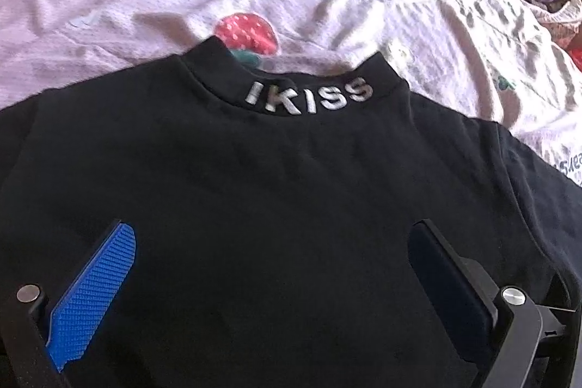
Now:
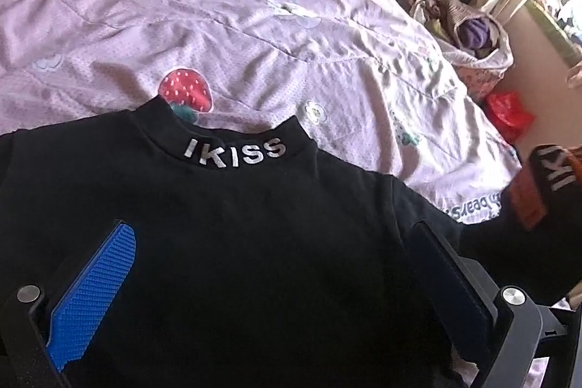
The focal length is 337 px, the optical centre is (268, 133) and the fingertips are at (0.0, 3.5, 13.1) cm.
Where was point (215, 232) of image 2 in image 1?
[291, 193]
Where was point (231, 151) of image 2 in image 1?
[305, 94]
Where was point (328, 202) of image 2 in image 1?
[428, 153]
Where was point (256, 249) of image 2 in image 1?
[345, 214]
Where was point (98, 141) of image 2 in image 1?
[140, 92]
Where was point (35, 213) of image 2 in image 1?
[60, 181]
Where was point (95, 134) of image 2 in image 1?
[137, 85]
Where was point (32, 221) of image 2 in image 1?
[56, 190]
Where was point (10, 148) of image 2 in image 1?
[34, 111]
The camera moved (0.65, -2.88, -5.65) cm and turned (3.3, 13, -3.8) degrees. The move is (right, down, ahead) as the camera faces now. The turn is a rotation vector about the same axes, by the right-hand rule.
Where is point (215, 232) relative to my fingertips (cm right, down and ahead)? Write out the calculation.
In image 1: (291, 193)
Lens distortion: too large to triangulate
Estimated depth: about 23.9 cm
Right of the camera: about -3.9 cm
Down from the camera: about 7.4 cm
From the fingertips = (right, down, depth) - fingertips = (-3.9, 7.4, 23.9) - (0.0, 3.5, 13.1) = (-3.9, 3.9, 10.8) cm
Between the fingers? no
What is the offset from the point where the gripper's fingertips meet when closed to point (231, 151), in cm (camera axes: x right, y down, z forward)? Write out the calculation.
In image 1: (305, 94)
Lens distortion: small
Corrected for the turn = (305, 94) rotated by (-3.3, -13, 3.8) degrees = (230, 114)
Parallax in y = 114 - 151 = -37 px
Pixels from centre = 114 - 133 = -19 px
Depth = (focal length * move down - pixels from centre * move ahead) / parallax = (337 * (-2.88) - (-19) * (-5.65)) / (-37) = (-970.56 - 107.35) / (-37) = -1077.91 / (-37) = 29.1 cm
Right of the camera = (x - centre x) * depth / focal length = (231 - 268) * 29.1 / 337 = -3.2 cm
Down from the camera = (y - centre y) * depth / focal length = (151 - 133) * 29.1 / 337 = 1.6 cm
From the fingertips = (right, down, depth) - fingertips = (-3.2, 1.6, 29.1) - (0.0, 3.5, 13.1) = (-3.2, -1.9, 16.0) cm
Between the fingers? no
